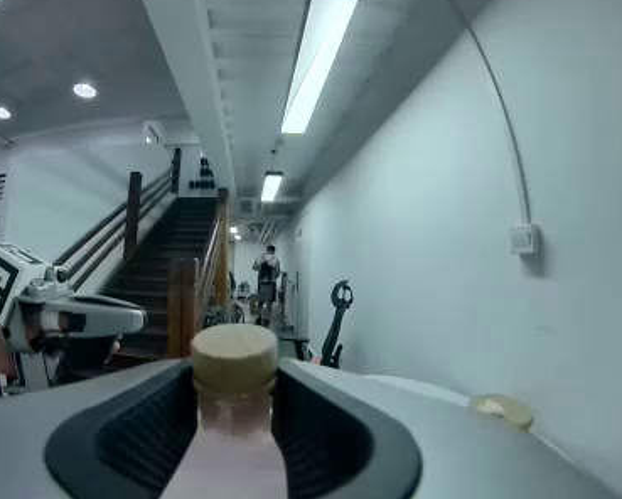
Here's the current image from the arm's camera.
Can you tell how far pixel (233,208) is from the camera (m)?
approx. 4.483 metres
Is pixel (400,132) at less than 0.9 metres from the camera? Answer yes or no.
no
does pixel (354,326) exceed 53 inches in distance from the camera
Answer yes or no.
yes
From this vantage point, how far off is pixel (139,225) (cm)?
approx. 337.3 centimetres
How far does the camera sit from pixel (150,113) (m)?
approx. 4.777 metres
